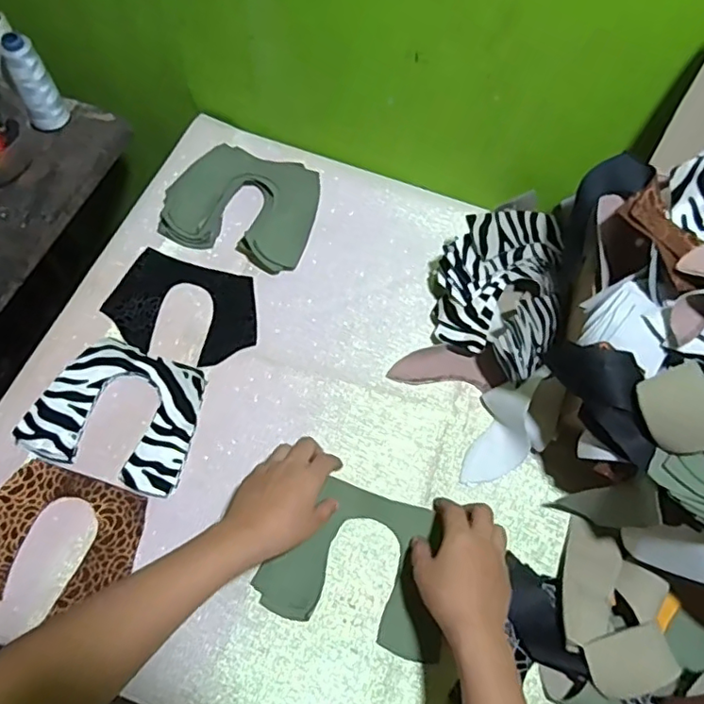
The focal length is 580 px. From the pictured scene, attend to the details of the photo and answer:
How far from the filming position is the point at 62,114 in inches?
28.25

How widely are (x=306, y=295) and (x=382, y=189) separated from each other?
0.166 m

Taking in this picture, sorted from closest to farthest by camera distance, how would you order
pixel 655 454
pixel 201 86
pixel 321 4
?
1. pixel 655 454
2. pixel 321 4
3. pixel 201 86

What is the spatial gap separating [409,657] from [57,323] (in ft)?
1.550

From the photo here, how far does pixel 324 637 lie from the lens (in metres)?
0.504

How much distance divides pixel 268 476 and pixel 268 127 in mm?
460

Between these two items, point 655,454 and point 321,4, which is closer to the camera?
point 655,454

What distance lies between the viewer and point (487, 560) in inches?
18.68

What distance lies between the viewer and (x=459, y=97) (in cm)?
59.7

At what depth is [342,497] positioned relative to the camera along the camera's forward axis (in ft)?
1.808

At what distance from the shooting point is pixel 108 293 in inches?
24.41

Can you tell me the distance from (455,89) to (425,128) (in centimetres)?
6.5

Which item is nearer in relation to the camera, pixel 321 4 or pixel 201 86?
pixel 321 4

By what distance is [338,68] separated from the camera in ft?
2.058

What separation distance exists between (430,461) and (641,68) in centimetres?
40.5

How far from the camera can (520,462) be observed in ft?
1.875

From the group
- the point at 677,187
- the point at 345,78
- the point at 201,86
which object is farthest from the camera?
the point at 201,86

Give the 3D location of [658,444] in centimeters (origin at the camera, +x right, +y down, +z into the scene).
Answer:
(23.1, 7.0, 43.9)

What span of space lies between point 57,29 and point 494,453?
0.685 metres

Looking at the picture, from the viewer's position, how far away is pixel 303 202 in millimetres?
679

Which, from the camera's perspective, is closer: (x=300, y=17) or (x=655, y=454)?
(x=655, y=454)

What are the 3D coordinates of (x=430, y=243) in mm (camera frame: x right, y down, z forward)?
(92, -127, 675)

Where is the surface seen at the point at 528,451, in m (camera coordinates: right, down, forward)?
(0.173, 0.097, 0.568)
